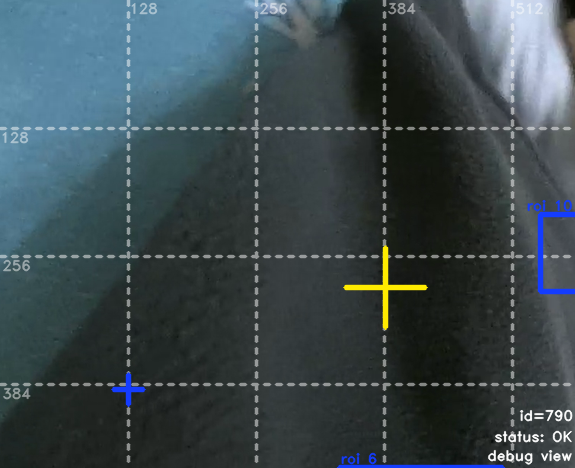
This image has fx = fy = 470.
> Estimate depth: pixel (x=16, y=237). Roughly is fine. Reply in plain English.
Measured from the camera, pixel (x=16, y=237) is 10 centimeters away.
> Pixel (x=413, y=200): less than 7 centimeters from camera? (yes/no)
No
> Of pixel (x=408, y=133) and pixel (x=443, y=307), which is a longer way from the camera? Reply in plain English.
Looking at pixel (x=408, y=133) and pixel (x=443, y=307), the one further back is pixel (x=408, y=133).
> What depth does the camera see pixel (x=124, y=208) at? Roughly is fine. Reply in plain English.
From where the picture was taken, pixel (x=124, y=208) is about 11 centimeters away.
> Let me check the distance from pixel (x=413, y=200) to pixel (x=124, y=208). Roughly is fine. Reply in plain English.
Between pixel (x=413, y=200) and pixel (x=124, y=208), the distance is 7 centimeters.
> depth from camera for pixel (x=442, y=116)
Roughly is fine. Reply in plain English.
In this image, the depth of pixel (x=442, y=116) is roughly 11 centimeters.
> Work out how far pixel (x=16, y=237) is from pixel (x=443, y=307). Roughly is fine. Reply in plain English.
Measured in 3D, the distance from pixel (x=16, y=237) to pixel (x=443, y=307) is 10 centimeters.
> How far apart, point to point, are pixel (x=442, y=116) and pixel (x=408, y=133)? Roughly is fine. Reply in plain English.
The actual distance between pixel (x=442, y=116) and pixel (x=408, y=133) is close to 1 centimeter.
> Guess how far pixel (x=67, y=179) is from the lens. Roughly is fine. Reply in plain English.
Along the camera's viewing axis, pixel (x=67, y=179) is 11 centimeters out.
